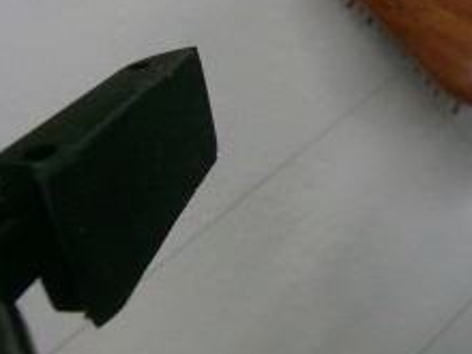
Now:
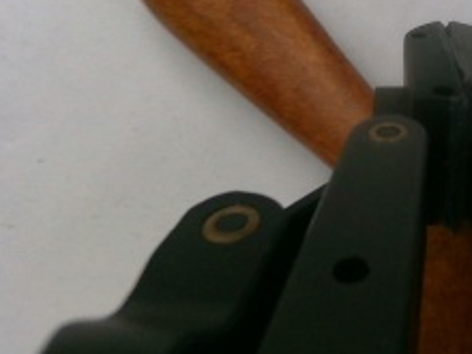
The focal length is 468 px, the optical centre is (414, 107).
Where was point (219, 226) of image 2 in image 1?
on the gripper
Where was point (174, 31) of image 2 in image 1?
out of view
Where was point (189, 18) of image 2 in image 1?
out of view
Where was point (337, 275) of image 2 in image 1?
on the gripper
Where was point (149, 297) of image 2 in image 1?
on the gripper
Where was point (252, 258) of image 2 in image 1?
on the gripper
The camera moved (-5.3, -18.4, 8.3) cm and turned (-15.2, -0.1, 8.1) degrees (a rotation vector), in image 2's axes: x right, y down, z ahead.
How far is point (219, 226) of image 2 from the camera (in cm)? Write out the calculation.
Match in image 1: it moves with the camera, so can't triangulate
Estimated depth ≈ 6.2 cm
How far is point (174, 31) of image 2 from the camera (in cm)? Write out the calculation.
Match in image 1: out of view, so can't triangulate
Estimated depth ≈ 11.0 cm
